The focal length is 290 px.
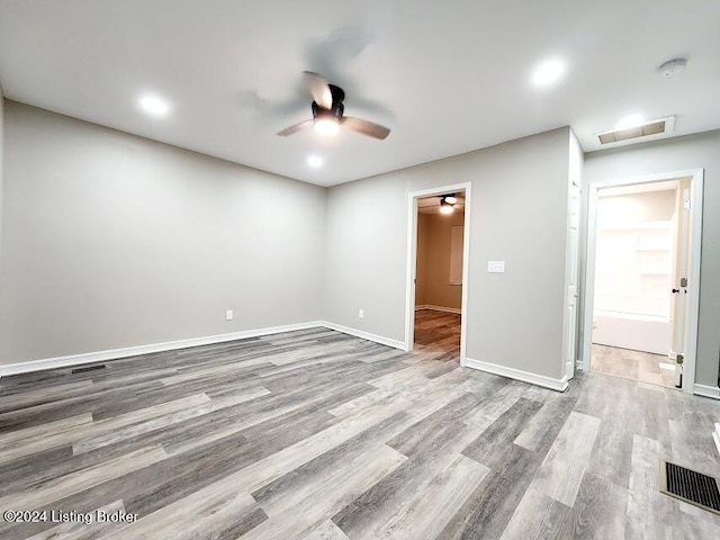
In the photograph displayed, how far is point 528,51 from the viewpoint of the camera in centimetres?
196

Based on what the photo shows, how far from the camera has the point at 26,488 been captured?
1.52 metres

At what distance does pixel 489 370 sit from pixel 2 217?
210 inches

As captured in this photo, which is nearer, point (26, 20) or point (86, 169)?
point (26, 20)

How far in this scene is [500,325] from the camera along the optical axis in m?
3.39

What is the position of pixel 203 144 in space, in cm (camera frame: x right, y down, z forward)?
(-203, -163, 379)

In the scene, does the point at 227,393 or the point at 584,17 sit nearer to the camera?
the point at 584,17

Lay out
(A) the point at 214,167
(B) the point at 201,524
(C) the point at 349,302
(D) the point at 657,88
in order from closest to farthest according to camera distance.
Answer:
(B) the point at 201,524 → (D) the point at 657,88 → (A) the point at 214,167 → (C) the point at 349,302

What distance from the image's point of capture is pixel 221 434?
206 cm

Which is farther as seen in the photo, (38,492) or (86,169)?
(86,169)

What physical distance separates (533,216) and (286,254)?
12.3 feet

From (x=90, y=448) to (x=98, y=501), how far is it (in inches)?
23.1

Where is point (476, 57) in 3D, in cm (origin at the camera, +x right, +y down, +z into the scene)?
(82, -149, 205)

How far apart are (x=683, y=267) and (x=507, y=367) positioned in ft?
6.87

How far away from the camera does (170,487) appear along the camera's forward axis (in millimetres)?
1566

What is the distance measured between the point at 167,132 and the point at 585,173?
16.6ft

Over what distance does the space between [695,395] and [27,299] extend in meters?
6.79

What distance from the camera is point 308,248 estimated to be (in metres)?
5.45

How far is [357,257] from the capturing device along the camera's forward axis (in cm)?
507

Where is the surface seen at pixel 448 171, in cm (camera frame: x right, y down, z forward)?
(118, -132, 391)

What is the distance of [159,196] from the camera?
3.79 m

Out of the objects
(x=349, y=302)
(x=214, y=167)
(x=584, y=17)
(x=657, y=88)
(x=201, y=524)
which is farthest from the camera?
(x=349, y=302)

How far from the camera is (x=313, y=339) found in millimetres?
4684
